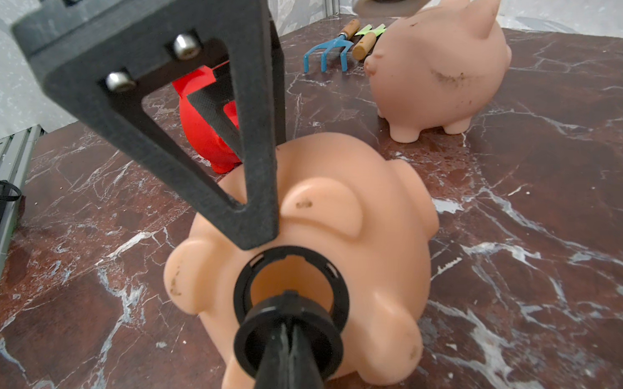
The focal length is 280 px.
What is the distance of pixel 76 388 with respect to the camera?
6.54 inches

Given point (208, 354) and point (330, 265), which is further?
point (208, 354)

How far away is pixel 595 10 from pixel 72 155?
761mm

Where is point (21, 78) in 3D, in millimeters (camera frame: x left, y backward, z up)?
(528, -449, 197)

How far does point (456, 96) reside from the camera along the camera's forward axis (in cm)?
24.8

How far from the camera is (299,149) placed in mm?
124

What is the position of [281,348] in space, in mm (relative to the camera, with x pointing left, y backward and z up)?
(9, -81, -40)

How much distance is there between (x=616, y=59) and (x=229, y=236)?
47.1cm

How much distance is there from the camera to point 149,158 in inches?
3.26

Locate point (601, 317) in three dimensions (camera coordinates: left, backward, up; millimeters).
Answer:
(-151, -166, -59)

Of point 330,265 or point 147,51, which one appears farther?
point 330,265

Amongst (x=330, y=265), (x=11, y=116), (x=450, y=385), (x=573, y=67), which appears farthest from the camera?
(x=11, y=116)

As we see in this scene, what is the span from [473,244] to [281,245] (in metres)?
0.156

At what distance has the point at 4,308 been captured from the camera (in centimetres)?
21.1

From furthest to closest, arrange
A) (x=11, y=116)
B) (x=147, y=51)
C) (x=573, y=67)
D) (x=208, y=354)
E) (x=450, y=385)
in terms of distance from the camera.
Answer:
(x=11, y=116)
(x=573, y=67)
(x=208, y=354)
(x=450, y=385)
(x=147, y=51)

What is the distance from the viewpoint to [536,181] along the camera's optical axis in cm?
23.5

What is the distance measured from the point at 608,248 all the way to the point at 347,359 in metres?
0.187

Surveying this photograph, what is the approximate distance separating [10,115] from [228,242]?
65.8cm

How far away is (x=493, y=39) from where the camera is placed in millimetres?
236

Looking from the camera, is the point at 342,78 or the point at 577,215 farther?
the point at 342,78

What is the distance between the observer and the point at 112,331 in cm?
18.9

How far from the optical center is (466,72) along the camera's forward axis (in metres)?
0.237

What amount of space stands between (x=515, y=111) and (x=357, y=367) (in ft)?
0.993
